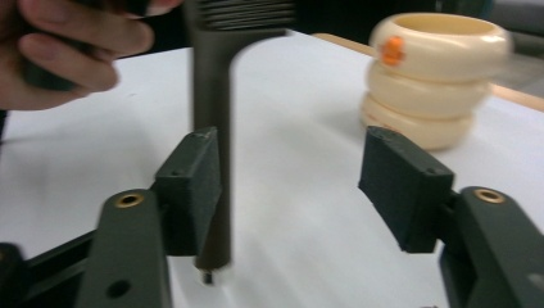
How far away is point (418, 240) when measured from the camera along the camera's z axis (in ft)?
0.268

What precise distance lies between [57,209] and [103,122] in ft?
0.418

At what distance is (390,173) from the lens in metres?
0.089

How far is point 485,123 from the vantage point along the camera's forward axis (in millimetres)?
294

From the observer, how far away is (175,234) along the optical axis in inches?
3.06

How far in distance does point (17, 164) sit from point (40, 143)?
3.3cm

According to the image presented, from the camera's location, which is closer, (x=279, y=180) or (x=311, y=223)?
(x=311, y=223)

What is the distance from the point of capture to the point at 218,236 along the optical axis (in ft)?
0.442

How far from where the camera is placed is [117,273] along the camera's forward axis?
0.051 meters

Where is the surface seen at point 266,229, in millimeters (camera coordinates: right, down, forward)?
(-4, 51, 189)

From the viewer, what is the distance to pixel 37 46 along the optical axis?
0.139 m

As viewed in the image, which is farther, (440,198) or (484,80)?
(484,80)

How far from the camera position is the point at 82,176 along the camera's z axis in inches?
9.14

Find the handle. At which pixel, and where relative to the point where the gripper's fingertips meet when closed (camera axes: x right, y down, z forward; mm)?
(212, 98), offset (-38, -34, 24)

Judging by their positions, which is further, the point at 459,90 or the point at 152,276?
the point at 459,90

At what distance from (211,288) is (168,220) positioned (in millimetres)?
100

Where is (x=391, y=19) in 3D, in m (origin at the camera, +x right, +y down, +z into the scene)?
(0.108, -0.120, 0.248)

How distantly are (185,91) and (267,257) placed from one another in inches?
10.35
